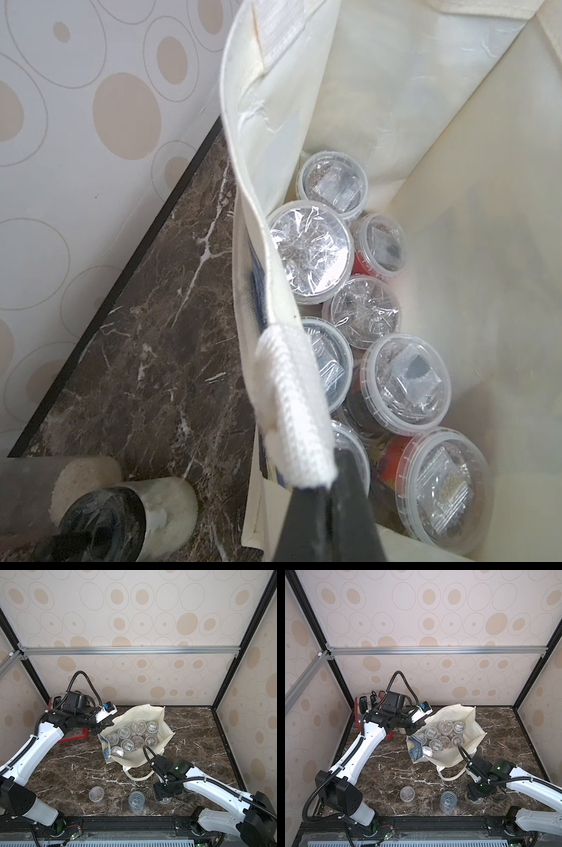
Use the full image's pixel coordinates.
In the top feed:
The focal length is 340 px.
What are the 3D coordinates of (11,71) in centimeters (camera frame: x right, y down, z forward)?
(-27.0, -20.1, 38.3)

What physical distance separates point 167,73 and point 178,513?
0.534m

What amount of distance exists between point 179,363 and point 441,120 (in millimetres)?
383

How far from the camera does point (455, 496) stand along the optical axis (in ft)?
0.749

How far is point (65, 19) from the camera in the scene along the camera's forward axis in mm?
407

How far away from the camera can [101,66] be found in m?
0.451

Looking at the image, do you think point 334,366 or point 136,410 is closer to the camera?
point 334,366

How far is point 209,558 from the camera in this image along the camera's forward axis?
353 millimetres

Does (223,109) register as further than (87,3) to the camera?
No

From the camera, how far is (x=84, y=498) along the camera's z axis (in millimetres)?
296

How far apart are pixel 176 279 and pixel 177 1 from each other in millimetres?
373

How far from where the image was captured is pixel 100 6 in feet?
1.407

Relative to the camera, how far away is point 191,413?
16.36 inches

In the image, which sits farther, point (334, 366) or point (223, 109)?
point (334, 366)

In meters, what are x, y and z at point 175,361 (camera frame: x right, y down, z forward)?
(-0.127, 0.093, 0.448)

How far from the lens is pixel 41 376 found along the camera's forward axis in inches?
19.70

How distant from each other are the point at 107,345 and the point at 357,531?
485 millimetres
